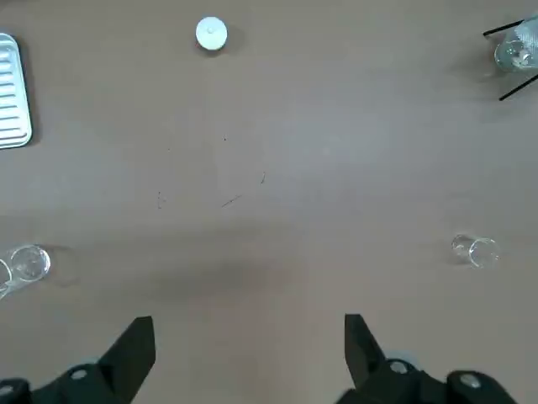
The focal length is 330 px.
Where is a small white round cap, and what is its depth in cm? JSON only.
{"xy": [212, 33], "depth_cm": 54.1}
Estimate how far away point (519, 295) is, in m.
0.60
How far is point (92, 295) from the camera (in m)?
0.62
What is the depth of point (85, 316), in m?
0.62
